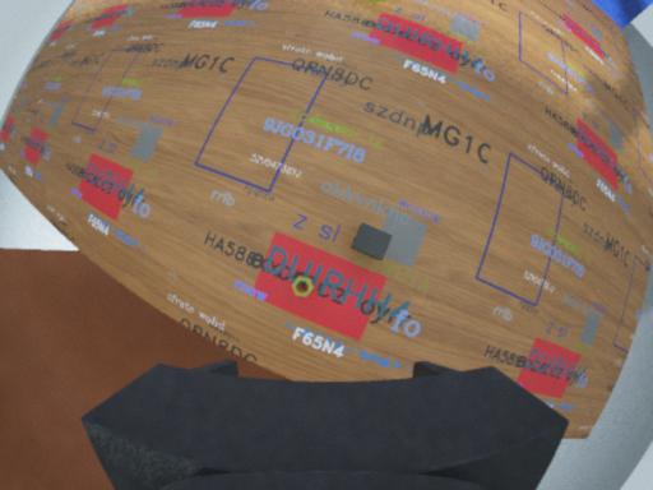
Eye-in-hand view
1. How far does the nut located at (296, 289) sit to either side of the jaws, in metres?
left: 0.030 metres
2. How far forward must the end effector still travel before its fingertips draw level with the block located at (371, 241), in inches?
5.1 inches
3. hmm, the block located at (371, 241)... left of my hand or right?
right
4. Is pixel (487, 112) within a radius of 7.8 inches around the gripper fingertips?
no
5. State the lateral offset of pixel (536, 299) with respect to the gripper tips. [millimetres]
right: 269 millimetres
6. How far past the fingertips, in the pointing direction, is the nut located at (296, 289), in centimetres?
15.6 centimetres
